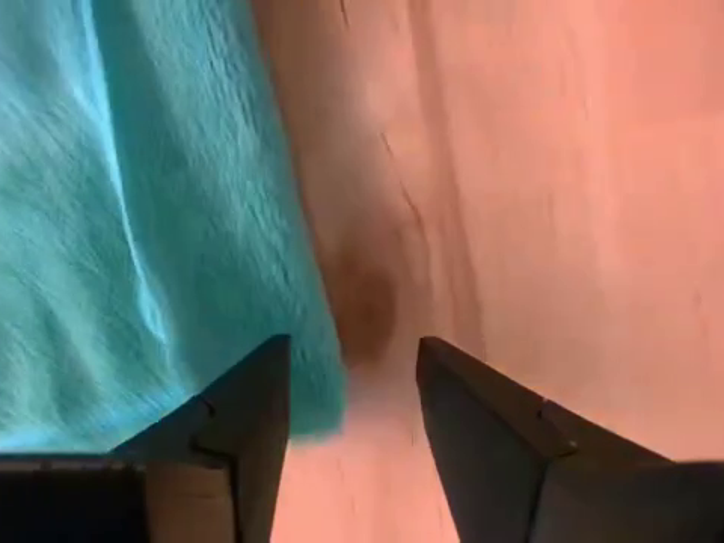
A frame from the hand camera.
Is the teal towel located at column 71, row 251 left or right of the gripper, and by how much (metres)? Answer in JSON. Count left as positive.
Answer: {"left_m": 0.079}
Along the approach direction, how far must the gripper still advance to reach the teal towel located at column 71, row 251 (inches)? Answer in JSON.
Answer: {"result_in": 1.3}
